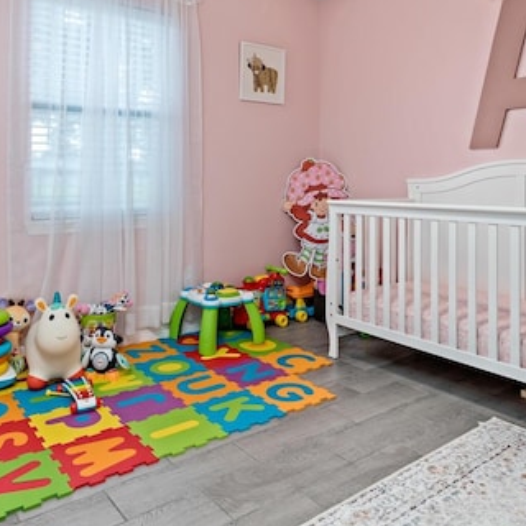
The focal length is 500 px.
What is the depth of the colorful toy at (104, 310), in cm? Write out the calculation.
Edges: (77, 318), (132, 303)
Real span: about 29.1 cm
Span in the image = sqrt((132 - 77)^2 + (318 - 303)^2) = 57 px
Distance = focal length * real span / span in the image = 500 * 29.1 / 57 = 255.3 cm
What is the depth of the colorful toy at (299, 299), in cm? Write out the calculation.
Edges: (300, 283), (300, 322)
Real span: about 26.5 cm
Span in the image = 322 - 283 = 39 px
Distance = focal length * real span / span in the image = 500 * 26.5 / 39 = 339.7 cm
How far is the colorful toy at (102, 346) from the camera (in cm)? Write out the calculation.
Edges: (81, 363), (129, 363)
Real span: about 23.0 cm
Span in the image = 129 - 81 = 48 px
Distance = focal length * real span / span in the image = 500 * 23.0 / 48 = 239.6 cm
